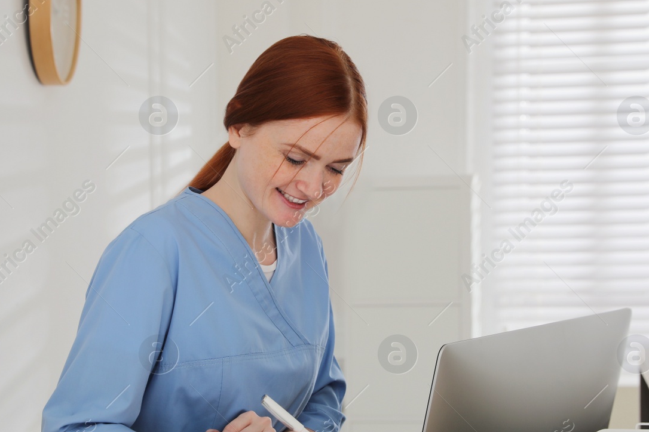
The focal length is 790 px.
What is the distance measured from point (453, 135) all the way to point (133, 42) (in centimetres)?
160

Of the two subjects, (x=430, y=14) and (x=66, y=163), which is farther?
(x=430, y=14)

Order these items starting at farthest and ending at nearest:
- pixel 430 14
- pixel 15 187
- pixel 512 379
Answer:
pixel 430 14 > pixel 15 187 > pixel 512 379

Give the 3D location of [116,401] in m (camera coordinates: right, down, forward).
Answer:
(-0.29, 0.26, 1.10)

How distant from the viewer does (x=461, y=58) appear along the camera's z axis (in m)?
3.74

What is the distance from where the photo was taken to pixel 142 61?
289 centimetres

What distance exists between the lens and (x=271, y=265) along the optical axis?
1.46 meters

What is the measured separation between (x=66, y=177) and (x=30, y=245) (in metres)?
0.30

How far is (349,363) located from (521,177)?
1299 millimetres

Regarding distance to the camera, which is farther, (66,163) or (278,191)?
(66,163)

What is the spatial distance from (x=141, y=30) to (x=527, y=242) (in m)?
2.03

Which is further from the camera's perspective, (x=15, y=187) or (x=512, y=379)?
(x=15, y=187)

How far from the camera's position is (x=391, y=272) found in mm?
3200

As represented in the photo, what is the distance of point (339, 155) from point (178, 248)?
307 mm

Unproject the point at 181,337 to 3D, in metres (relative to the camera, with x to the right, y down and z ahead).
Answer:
(-0.23, 0.19, 1.24)

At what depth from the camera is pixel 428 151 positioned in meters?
3.74

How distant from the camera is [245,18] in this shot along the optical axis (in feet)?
12.5

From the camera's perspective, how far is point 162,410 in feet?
4.18

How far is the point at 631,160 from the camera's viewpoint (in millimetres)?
3754

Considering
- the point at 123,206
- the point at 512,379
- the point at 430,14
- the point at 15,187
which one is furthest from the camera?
the point at 430,14

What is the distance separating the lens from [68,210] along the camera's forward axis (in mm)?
2316

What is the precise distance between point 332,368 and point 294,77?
602 millimetres

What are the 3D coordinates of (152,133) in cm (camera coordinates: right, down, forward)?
(-66, -32, 300)
